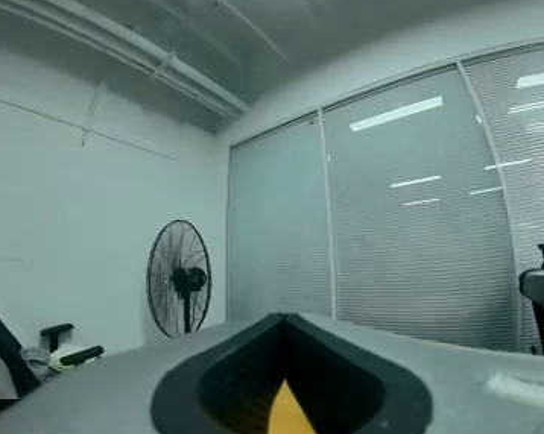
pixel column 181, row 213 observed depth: 1.99m
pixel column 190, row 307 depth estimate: 1.42m
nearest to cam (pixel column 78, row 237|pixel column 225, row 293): pixel column 78, row 237
